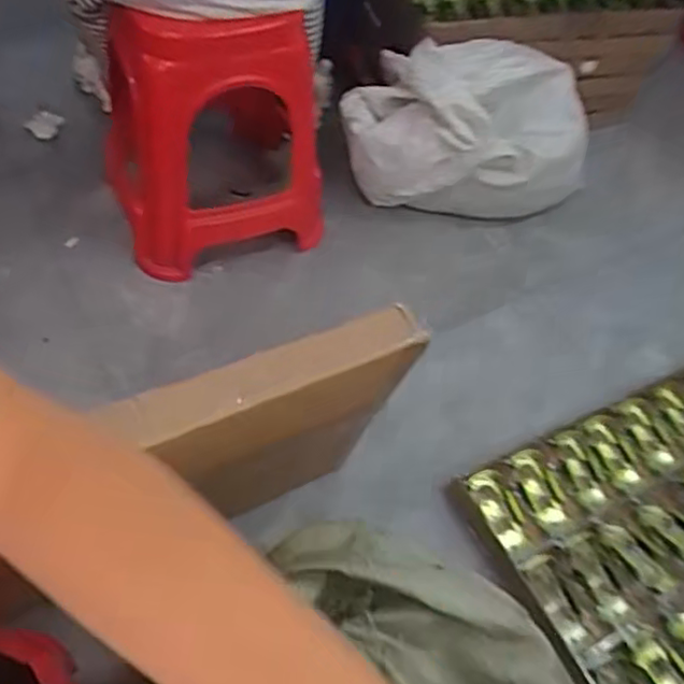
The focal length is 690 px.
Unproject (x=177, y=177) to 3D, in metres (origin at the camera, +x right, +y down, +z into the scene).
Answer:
(-0.301, -0.301, 1.267)

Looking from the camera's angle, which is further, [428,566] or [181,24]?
[181,24]

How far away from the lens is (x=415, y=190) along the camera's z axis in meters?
1.362

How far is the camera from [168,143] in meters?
1.191

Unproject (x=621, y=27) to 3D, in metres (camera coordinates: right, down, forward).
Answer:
(0.622, -0.701, 1.538)

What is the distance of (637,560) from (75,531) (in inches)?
38.95

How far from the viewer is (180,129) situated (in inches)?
44.23

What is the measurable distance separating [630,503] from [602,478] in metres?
0.057

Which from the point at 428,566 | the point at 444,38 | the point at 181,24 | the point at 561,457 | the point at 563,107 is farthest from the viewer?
the point at 444,38

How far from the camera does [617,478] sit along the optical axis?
111.8 cm

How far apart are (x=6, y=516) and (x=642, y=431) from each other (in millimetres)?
1127

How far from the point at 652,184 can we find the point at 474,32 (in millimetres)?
517

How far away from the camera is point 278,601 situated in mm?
232

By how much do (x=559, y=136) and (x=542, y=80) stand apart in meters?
0.112

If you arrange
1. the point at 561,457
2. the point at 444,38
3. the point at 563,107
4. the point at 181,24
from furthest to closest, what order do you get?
the point at 444,38, the point at 563,107, the point at 561,457, the point at 181,24

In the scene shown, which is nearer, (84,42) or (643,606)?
(643,606)

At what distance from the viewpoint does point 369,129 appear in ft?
4.058

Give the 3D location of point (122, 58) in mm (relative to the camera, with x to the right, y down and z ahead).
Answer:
(-347, -447, 1088)

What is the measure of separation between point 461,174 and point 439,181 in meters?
0.045

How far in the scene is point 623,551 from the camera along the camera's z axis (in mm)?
1038

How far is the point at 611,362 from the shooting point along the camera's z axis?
1.305m

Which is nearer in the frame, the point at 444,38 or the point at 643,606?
the point at 643,606

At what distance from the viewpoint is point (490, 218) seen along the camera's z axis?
4.767 ft
